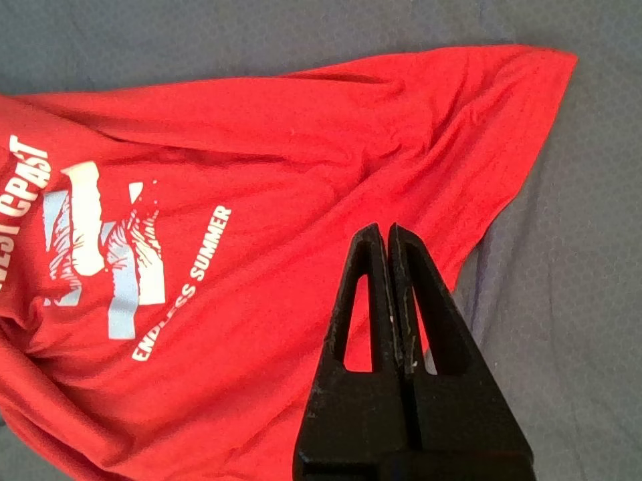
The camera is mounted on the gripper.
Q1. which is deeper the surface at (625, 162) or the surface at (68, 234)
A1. The more distant is the surface at (68, 234).

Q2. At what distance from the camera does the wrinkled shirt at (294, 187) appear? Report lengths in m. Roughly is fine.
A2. 0.31 m.

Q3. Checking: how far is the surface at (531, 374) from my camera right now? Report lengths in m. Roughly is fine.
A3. Roughly 0.29 m.

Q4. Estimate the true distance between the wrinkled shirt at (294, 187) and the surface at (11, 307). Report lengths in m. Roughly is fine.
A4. I'd say 0.22 m.

